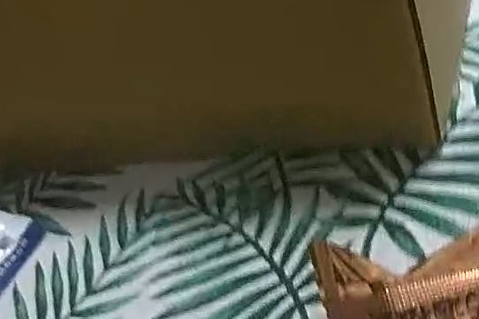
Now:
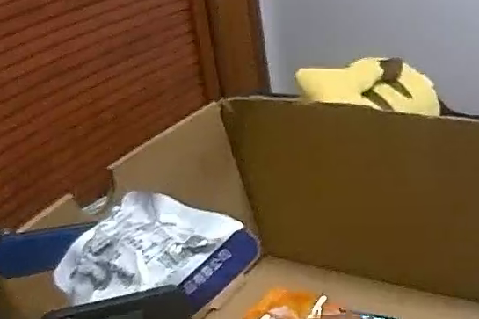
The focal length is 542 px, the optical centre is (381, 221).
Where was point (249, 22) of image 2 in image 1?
out of view
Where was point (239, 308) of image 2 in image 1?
hidden
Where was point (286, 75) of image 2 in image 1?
out of view
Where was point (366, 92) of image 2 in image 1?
out of view
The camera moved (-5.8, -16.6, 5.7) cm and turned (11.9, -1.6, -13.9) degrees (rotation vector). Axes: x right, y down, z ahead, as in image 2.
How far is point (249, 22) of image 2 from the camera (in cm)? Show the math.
In image 1: out of view, so can't triangulate
Estimated depth: about 203.6 cm
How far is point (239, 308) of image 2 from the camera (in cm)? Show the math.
In image 1: hidden, so can't triangulate
Estimated depth: about 35.5 cm
